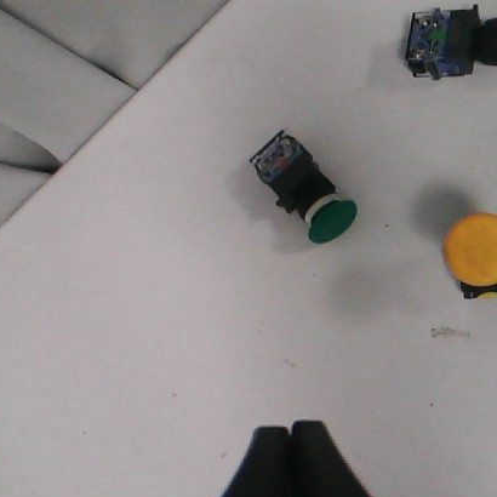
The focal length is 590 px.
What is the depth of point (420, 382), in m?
0.39
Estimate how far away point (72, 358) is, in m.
0.48
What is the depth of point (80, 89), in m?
0.44
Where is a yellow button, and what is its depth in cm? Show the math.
Position in the image: (481, 245)
Edge pixels: (482, 213), (482, 285)
Size in the image = 285 − 213 = 72 px
True size ≈ 3.7 cm
Distance = focal length × true size / size in the image = 590 × 3.7 / 72 = 30.3 cm
